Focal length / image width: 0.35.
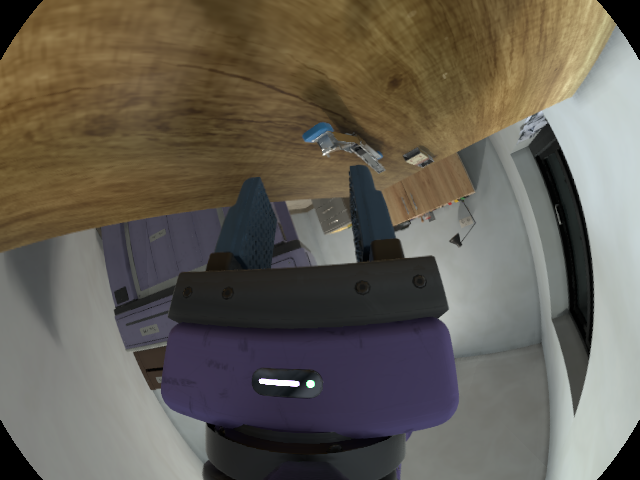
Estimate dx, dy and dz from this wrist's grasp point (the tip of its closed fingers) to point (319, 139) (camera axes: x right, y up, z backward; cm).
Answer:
(0.6, 4.9, -2.5)

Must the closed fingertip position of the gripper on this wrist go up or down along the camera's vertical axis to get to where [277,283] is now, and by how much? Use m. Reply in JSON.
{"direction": "down", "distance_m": 0.040}

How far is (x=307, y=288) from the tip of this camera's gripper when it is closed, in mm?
75

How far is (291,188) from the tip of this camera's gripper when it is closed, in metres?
0.199

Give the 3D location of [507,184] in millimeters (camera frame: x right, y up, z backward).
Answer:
(1852, 548, -1582)

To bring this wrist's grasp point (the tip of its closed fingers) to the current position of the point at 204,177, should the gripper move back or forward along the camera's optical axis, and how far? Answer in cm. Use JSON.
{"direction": "forward", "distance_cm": 6.2}

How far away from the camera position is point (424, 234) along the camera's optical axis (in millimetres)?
2319

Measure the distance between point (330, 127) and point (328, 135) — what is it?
1.1 centimetres

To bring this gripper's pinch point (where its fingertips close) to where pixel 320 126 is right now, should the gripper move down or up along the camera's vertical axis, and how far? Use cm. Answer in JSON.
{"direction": "up", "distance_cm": 5.1}

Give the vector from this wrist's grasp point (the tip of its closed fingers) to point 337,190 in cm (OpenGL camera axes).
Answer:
(4.0, 6.8, -28.7)

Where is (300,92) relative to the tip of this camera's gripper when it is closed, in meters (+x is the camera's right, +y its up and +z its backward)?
(-0.007, 0.078, -0.003)

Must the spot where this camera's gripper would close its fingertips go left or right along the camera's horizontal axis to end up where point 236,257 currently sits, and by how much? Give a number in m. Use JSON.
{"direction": "left", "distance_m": 0.028}

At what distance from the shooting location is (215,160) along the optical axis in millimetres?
173

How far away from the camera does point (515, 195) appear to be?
1.534 meters

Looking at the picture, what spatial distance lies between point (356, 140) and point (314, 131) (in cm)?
8.3

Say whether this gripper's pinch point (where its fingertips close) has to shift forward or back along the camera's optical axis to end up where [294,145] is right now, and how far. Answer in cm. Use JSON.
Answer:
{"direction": "forward", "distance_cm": 7.5}

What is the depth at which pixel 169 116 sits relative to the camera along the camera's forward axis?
0.329 ft

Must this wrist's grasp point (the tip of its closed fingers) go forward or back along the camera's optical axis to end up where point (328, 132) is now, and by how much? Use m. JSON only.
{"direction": "forward", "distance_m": 0.020}

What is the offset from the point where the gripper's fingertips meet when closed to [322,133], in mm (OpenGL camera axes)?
(8, 50, -18)
